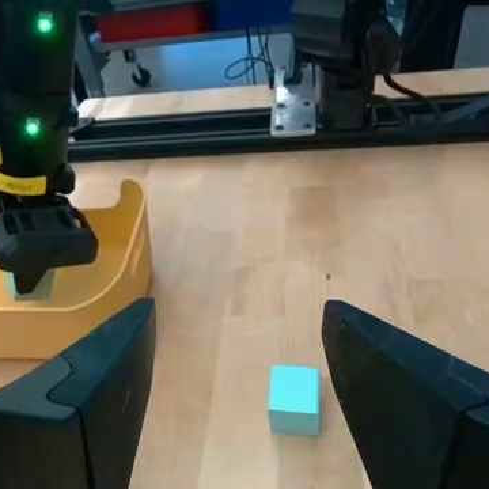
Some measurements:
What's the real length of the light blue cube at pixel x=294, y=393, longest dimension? 0.041 metres
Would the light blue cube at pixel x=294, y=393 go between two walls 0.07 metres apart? yes
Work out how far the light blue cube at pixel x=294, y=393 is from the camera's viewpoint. 0.263 metres
